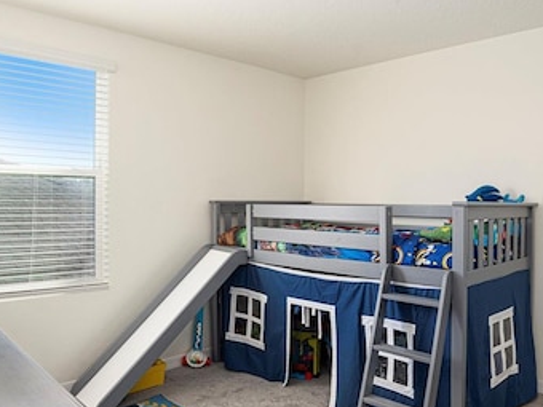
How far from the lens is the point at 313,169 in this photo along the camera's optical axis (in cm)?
482

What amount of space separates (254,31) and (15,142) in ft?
5.53

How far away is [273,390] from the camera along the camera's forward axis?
344cm

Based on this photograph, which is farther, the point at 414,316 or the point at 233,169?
the point at 233,169

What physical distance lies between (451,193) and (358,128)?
3.41 ft

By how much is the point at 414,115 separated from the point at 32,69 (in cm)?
272

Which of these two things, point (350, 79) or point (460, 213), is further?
point (350, 79)

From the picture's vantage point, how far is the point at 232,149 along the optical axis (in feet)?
14.1

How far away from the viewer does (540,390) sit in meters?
3.32

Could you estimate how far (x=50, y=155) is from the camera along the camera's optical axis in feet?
11.1

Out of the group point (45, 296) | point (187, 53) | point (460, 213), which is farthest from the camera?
point (187, 53)

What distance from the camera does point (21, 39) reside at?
126 inches

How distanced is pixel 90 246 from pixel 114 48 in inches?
53.8

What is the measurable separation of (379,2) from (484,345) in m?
2.04

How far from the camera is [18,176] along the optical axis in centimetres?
328

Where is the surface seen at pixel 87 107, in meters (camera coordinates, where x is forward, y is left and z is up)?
(3.53, 1.23, 0.65)

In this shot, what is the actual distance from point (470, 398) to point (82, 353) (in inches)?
95.6

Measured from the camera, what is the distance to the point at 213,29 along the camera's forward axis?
350 cm

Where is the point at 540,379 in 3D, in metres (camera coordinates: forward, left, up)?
(3.32, -1.78, -1.16)

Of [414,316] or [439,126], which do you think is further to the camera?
[439,126]

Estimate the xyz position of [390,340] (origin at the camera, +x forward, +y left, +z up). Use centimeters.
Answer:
(286, -67, -77)

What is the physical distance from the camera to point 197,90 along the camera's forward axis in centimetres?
405

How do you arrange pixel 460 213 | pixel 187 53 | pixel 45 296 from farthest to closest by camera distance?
pixel 187 53, pixel 45 296, pixel 460 213
